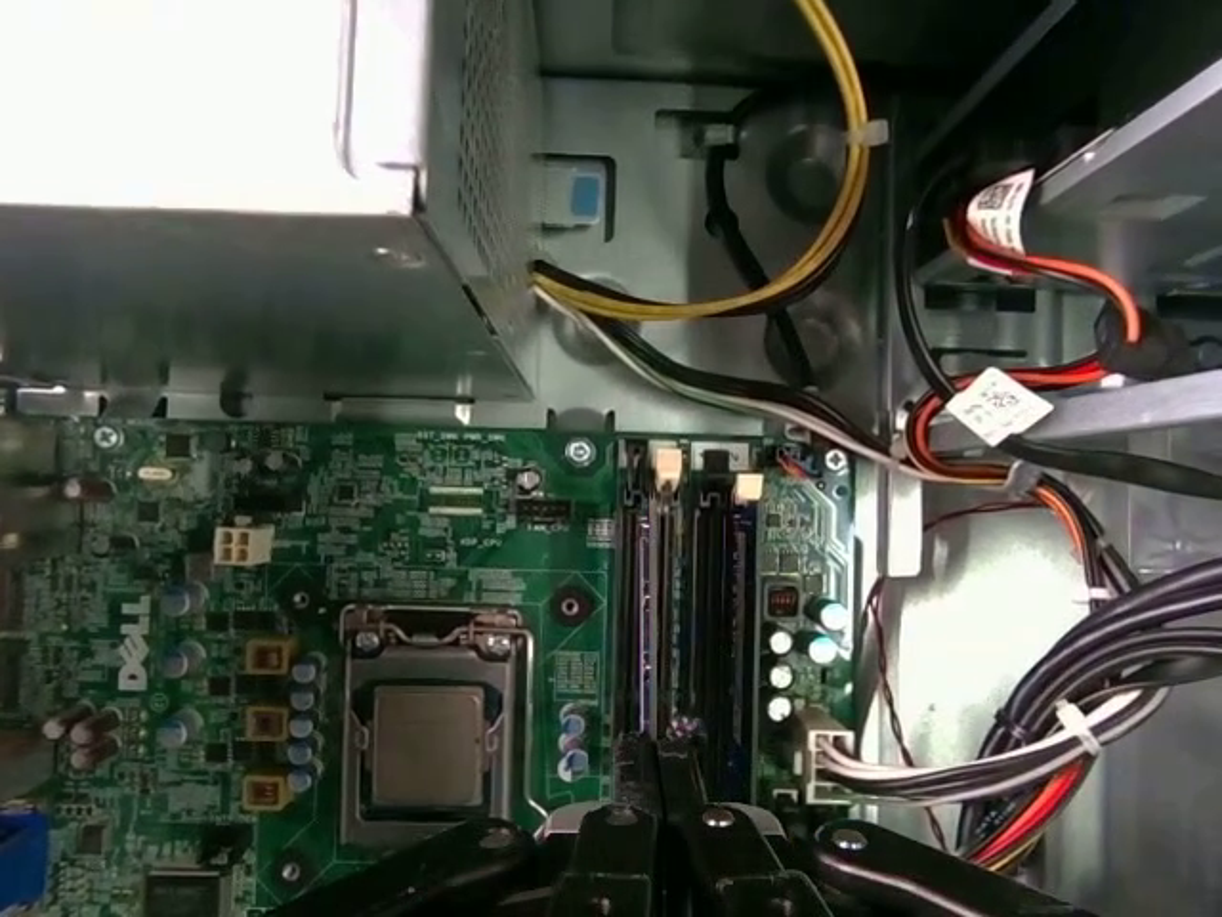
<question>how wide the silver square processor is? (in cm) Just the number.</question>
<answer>3.0</answer>
